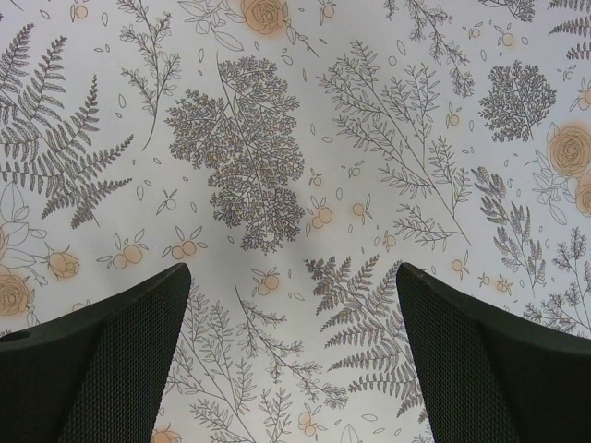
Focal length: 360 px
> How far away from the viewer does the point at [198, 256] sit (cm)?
24.6
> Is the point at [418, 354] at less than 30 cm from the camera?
yes
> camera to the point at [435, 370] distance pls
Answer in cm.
10.9
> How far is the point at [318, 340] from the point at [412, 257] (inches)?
3.6
